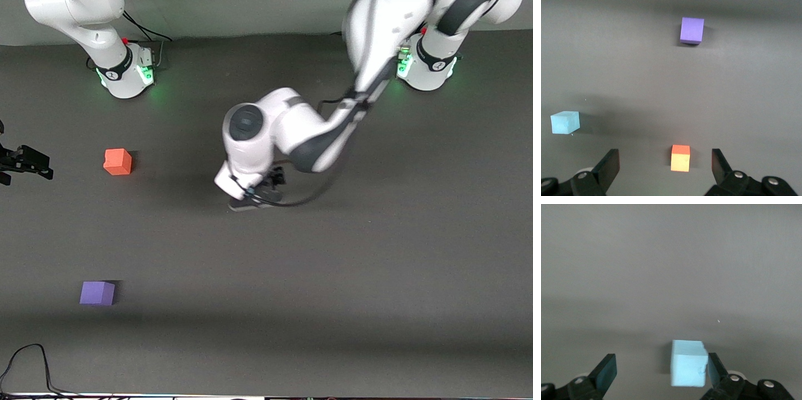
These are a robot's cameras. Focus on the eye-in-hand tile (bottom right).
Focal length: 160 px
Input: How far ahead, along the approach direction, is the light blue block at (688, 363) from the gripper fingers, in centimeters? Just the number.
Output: 11.4
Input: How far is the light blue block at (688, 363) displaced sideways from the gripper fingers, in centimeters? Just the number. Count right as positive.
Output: +3.9
